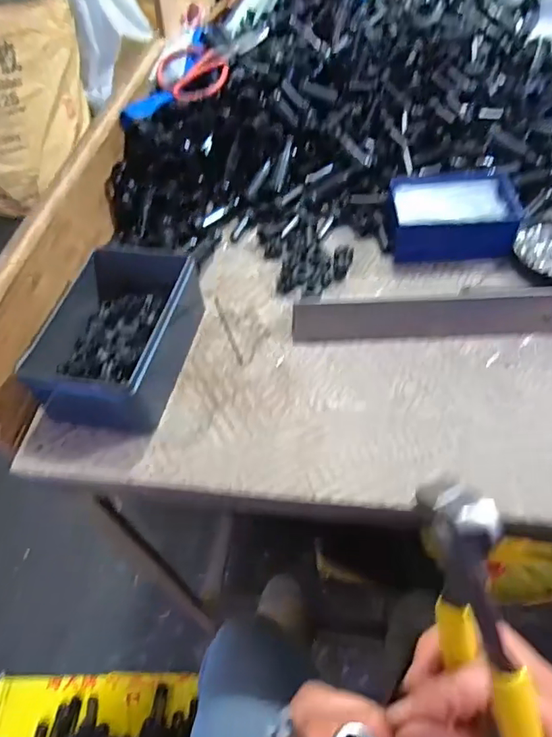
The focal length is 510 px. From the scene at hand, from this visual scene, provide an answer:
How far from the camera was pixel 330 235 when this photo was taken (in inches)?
20.72

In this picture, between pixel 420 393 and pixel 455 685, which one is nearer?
pixel 455 685

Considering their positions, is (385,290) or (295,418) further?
(385,290)

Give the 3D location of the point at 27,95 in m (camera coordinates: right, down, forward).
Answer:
(-0.829, -0.913, 1.703)

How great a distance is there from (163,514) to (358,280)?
770 mm

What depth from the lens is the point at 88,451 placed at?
1.312 ft

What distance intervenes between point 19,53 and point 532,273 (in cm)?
184.2

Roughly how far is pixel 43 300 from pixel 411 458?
0.325 metres

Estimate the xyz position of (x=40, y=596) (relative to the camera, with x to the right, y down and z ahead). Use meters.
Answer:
(-0.504, 0.487, 1.089)

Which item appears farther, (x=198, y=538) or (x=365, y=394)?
(x=198, y=538)

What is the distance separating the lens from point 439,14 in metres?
0.572

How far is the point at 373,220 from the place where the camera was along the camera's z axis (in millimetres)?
515

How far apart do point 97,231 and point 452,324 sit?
0.356 metres

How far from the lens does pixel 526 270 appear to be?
0.473 meters

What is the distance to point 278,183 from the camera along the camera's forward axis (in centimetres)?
53.5

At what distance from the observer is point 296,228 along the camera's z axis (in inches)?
20.69

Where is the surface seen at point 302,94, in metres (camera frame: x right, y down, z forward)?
(0.029, -0.305, 0.567)

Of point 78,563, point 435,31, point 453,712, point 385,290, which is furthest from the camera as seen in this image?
point 78,563

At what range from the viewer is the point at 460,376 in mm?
409

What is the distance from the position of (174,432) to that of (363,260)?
0.248 m

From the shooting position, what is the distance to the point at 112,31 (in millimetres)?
1806

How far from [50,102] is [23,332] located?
1.705 m

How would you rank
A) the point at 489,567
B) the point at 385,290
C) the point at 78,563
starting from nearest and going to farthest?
the point at 385,290
the point at 489,567
the point at 78,563
